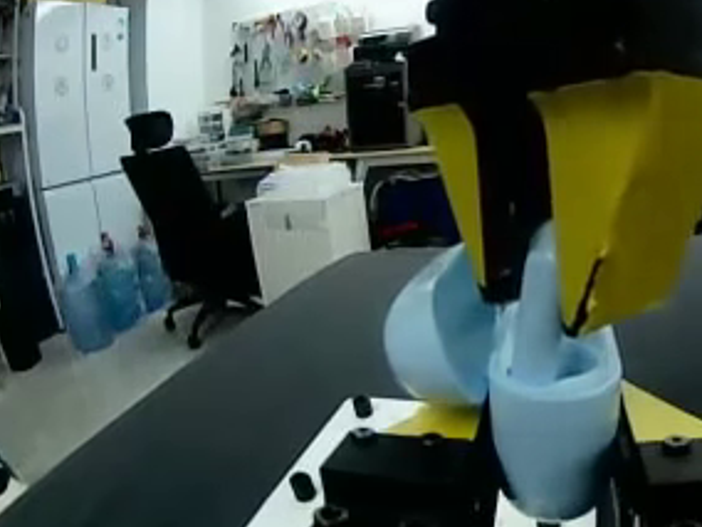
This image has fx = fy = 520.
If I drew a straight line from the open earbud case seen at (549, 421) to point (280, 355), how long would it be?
Measured point to point, the open earbud case seen at (549, 421) and point (280, 355) are 0.38m apart.
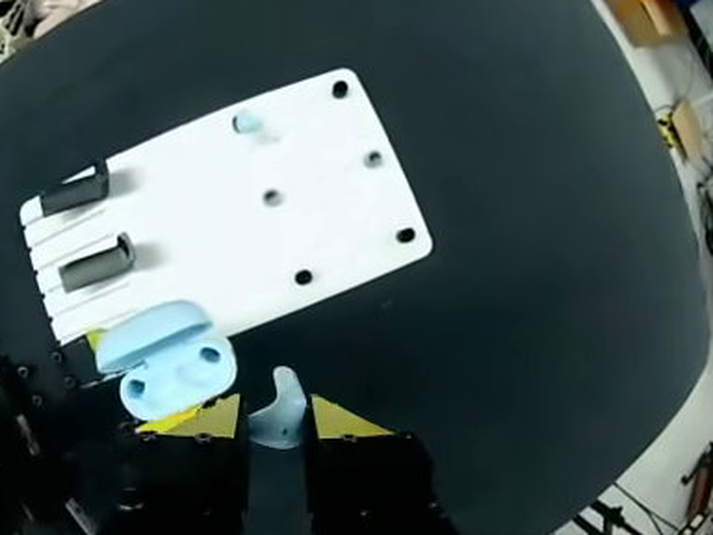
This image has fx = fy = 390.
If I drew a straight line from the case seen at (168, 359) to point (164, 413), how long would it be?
Measured point to point, the case seen at (168, 359) and point (164, 413) are 0.02m apart.
